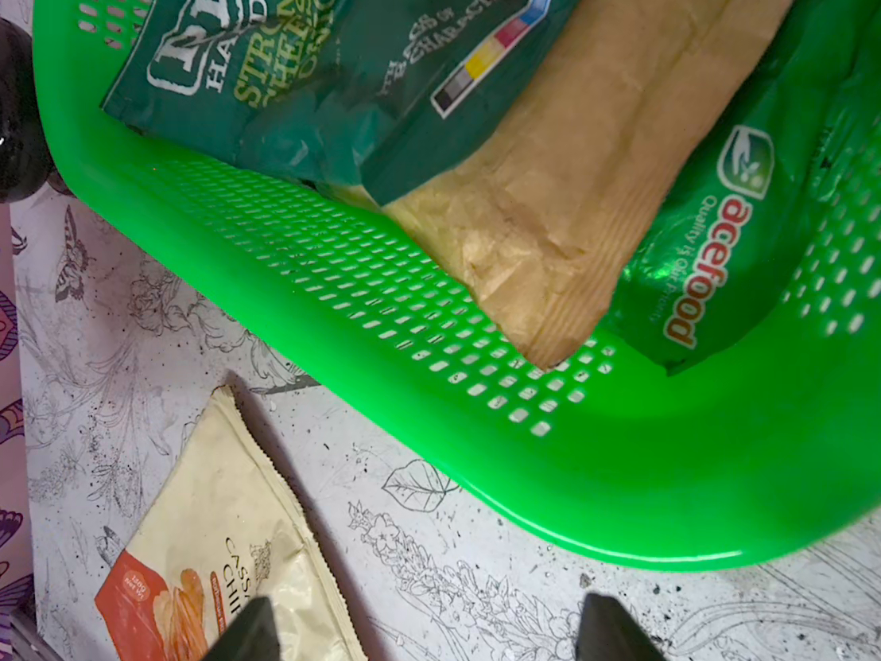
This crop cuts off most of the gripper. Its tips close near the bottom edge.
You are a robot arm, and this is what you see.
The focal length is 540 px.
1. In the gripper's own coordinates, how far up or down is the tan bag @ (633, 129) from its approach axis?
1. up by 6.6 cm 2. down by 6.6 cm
1. up by 6.6 cm
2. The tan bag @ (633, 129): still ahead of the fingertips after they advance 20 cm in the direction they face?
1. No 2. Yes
1. No
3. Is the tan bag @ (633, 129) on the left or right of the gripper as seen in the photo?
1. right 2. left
1. right
